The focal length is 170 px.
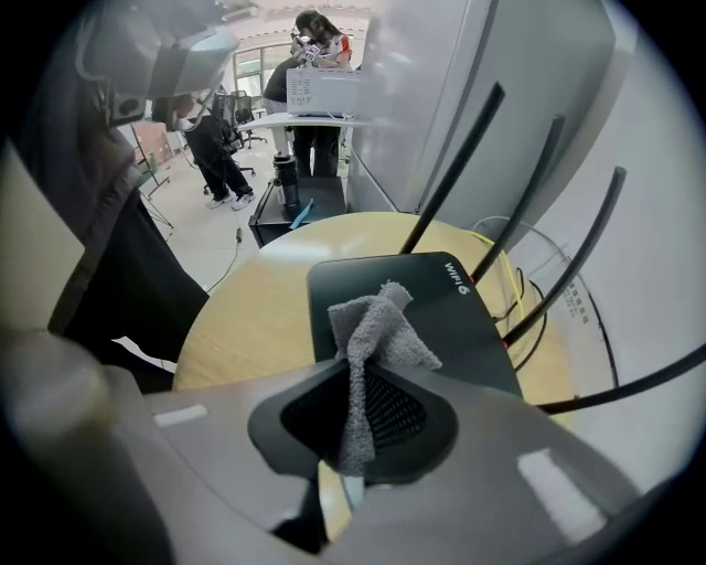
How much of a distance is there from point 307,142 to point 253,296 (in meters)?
1.543

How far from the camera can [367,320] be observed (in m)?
0.107

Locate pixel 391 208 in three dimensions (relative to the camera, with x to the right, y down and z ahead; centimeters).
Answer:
(8.6, -16.8, 37.5)

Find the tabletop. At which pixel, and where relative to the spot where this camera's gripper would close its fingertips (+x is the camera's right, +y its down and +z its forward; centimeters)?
(248,309), offset (-11.1, -1.9, 5.8)

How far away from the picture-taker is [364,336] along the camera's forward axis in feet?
0.340

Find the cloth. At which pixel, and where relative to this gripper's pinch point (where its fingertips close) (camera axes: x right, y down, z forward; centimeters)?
(375, 330), offset (2.0, -1.9, -0.1)

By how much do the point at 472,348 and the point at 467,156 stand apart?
6.49 inches

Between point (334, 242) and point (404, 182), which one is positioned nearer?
point (334, 242)

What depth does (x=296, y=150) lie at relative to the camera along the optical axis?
46.22 inches

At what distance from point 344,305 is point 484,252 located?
0.311 meters

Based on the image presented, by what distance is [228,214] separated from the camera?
123.0 centimetres

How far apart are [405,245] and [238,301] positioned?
20.4cm

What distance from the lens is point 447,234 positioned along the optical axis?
0.929 ft

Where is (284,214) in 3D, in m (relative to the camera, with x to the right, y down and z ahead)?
(-0.277, -0.250, 0.599)

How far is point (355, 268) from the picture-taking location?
15.6cm

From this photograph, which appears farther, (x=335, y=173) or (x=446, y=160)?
(x=335, y=173)

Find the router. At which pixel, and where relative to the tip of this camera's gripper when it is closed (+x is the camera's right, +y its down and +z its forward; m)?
(441, 321), offset (0.084, -0.015, 0.030)

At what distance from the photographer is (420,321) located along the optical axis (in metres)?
0.135

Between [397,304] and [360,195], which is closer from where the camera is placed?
[397,304]

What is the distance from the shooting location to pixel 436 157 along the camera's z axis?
0.843ft
